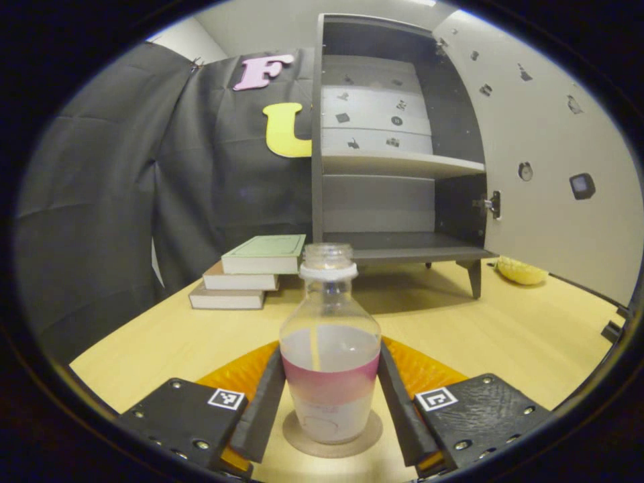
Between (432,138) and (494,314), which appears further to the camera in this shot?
(432,138)

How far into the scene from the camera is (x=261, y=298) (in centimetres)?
43.8

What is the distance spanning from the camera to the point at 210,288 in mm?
433

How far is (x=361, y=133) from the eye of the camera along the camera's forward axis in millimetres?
600

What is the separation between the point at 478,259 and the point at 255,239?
1.981 feet

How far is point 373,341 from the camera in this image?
105 millimetres

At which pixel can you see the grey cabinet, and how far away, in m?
(397,164), 0.401 m

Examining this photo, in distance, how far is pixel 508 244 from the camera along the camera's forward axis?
28.5 centimetres

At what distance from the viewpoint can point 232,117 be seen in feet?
2.467

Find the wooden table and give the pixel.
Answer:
(508, 329)

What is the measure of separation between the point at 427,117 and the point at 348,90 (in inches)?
11.79

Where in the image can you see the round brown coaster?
(367, 437)

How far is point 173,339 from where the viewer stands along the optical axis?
0.283 meters

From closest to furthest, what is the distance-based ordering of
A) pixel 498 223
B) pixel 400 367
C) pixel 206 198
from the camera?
pixel 400 367 → pixel 498 223 → pixel 206 198

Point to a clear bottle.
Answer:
(329, 302)

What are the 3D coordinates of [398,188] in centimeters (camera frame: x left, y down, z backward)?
(-22.6, -18.0, -58.8)

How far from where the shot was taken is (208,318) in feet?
1.228

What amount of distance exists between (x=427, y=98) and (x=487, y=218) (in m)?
0.557

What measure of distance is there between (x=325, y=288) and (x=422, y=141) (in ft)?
2.354

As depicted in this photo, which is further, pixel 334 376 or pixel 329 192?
pixel 329 192

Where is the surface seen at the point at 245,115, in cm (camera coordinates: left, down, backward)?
(34.5, -63.3, -75.6)
